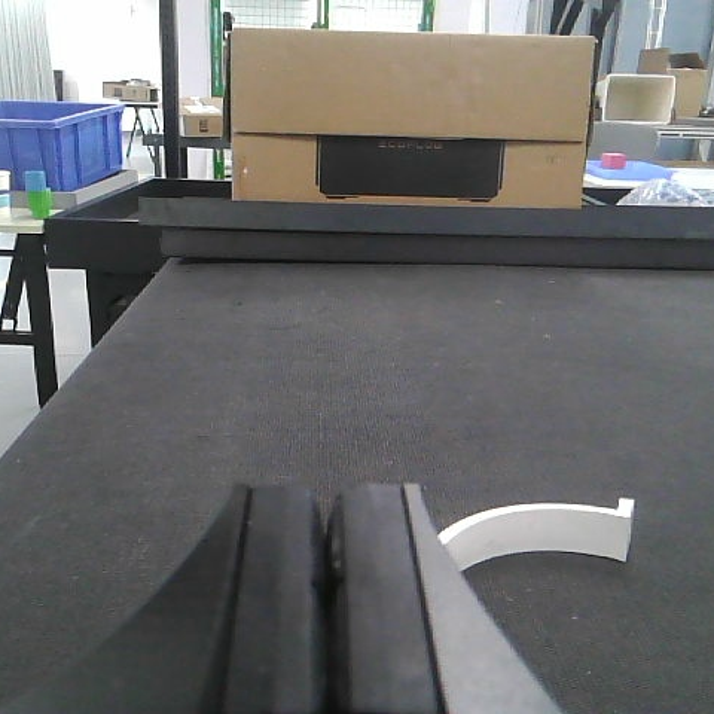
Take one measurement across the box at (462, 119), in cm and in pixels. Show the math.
Physical size ≈ 45.3 cm
Opposite edges: (232, 113), (589, 123)
Apparent size = √((589 − 232)² + (123 − 113)²) = 357 px
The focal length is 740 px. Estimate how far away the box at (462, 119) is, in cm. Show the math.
Depth = focal length × physical size ÷ apparent size = 740 × 45.3 ÷ 357 = 93.9 cm
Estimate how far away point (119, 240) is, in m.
1.264
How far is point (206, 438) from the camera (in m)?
0.491
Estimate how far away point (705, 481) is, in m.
0.450
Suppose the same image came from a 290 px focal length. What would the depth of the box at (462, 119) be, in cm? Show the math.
Depth = focal length × physical size ÷ apparent size = 290 × 45.3 ÷ 357 = 36.8 cm
